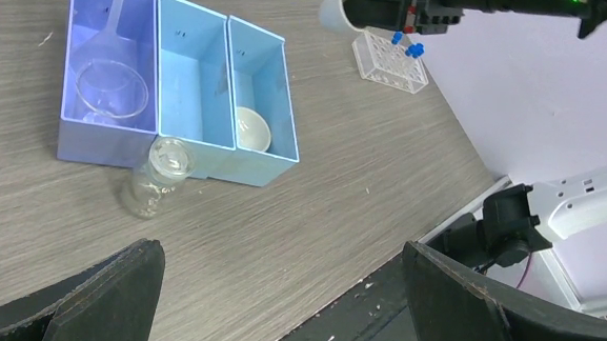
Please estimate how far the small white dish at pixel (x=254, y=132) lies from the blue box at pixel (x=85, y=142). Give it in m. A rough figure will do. 0.18 metres
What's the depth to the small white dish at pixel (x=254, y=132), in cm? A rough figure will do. 47 centimetres
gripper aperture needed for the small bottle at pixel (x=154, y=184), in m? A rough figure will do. 0.04 metres
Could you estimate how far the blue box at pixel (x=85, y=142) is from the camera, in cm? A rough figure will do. 35 centimetres
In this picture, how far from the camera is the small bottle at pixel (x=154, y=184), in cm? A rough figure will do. 34 centimetres
